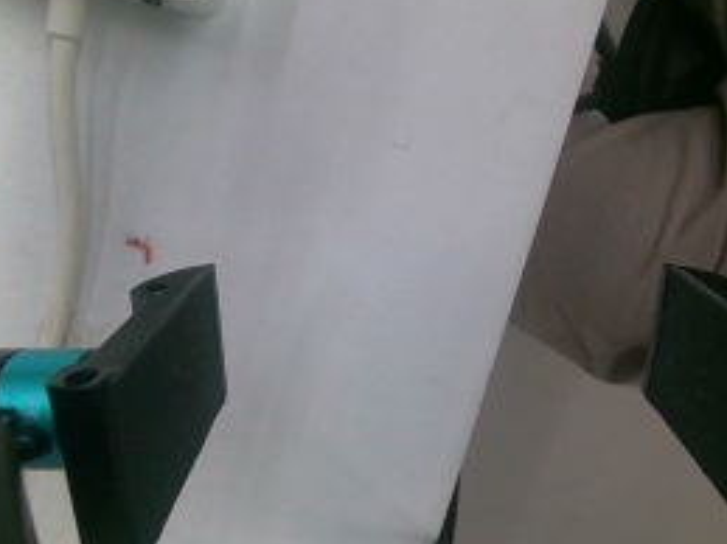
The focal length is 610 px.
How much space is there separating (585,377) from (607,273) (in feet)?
2.143

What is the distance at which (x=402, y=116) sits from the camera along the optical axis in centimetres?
22.4

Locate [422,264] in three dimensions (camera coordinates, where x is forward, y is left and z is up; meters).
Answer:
(0.239, -0.023, 0.003)

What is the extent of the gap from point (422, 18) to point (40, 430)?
0.616 feet

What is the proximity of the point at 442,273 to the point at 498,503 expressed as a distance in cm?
90.7

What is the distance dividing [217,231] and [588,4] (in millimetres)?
158

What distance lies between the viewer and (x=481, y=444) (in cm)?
99.1

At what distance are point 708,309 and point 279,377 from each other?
0.585 feet

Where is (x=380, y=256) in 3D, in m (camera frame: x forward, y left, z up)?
(0.236, -0.007, 0.006)

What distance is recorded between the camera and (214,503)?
25.3 centimetres

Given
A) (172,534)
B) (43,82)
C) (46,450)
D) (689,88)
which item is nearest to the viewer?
(46,450)

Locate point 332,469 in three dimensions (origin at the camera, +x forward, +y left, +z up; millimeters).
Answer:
(256, 13, -84)

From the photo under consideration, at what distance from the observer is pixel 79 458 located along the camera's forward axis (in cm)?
7.2

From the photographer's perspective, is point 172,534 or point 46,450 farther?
point 172,534

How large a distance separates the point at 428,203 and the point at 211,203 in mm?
80

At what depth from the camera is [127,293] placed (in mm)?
227

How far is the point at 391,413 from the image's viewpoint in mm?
253

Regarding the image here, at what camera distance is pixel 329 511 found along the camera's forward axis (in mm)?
261

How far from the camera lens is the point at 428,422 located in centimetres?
25.6

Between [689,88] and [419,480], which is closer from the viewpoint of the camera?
[419,480]

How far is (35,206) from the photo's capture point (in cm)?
21.5

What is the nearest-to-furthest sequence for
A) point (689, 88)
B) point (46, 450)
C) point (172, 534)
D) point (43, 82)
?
point (46, 450), point (43, 82), point (172, 534), point (689, 88)
